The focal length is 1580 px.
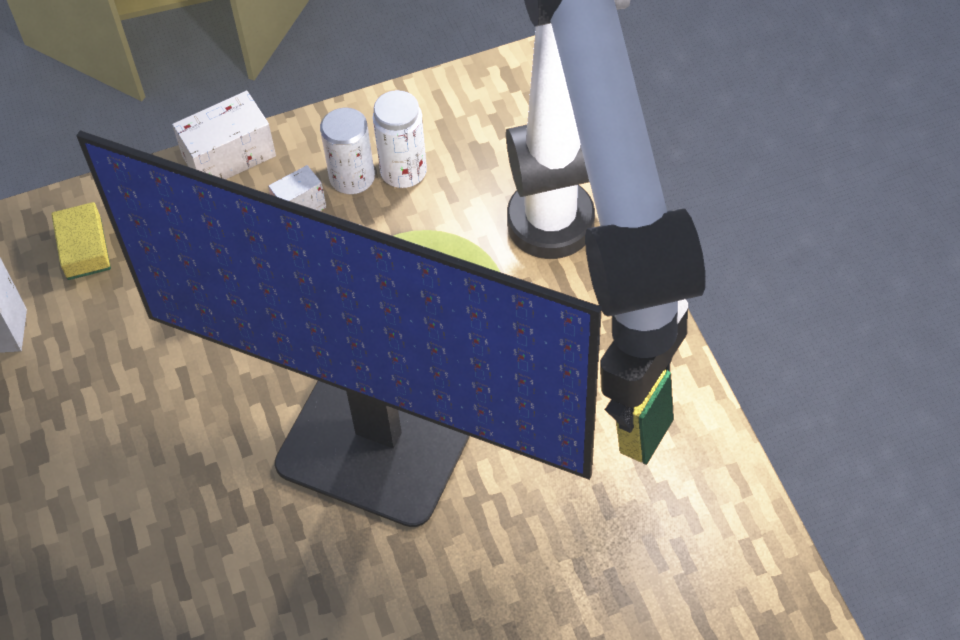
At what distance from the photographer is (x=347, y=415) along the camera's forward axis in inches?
81.54

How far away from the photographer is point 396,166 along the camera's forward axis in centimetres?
223.0

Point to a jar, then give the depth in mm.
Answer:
(399,139), 2178 mm

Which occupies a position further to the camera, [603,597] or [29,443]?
[29,443]

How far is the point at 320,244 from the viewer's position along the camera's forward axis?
5.460ft

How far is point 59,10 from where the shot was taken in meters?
3.279

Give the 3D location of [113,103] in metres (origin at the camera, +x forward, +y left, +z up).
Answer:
(3.398, 0.788, 0.465)

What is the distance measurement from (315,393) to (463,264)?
0.566 m

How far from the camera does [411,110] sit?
2167 mm

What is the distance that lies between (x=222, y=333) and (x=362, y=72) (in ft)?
5.171

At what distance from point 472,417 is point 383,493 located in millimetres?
222

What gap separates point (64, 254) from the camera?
218.8 cm

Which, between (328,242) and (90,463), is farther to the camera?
(90,463)

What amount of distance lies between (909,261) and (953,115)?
1.288 ft

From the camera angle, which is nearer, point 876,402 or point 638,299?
point 638,299

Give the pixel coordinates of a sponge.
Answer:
(80, 241)

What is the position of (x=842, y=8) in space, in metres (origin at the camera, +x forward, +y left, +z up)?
(3.472, -0.796, 0.684)

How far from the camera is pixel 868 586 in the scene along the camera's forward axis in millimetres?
2756

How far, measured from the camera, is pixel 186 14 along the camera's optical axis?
11.576 feet
